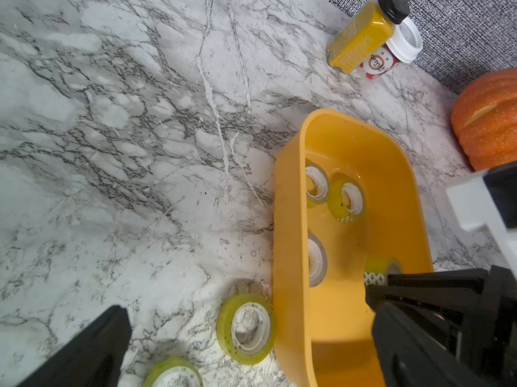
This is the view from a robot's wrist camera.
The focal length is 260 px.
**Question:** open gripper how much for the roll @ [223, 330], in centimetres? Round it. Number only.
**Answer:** 5

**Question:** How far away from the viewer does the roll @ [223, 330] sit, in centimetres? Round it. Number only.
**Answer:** 19

